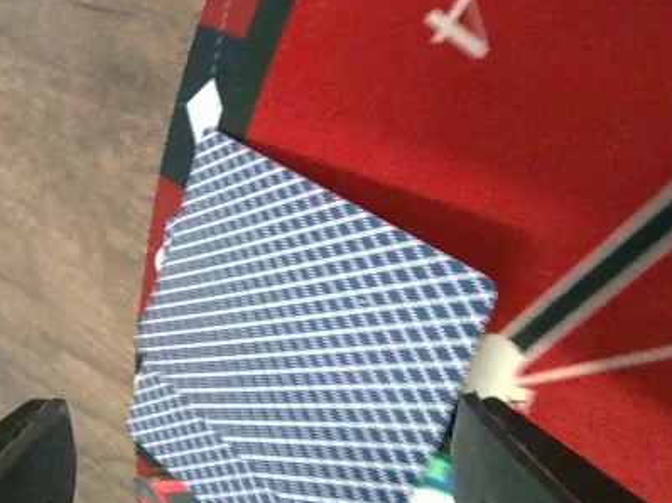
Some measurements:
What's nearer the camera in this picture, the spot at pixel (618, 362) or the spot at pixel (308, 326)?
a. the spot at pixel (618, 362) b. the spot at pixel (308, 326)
a
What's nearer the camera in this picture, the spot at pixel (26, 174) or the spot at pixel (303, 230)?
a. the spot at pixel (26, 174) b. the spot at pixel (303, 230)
b
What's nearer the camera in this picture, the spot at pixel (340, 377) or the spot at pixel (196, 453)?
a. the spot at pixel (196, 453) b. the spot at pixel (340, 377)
b
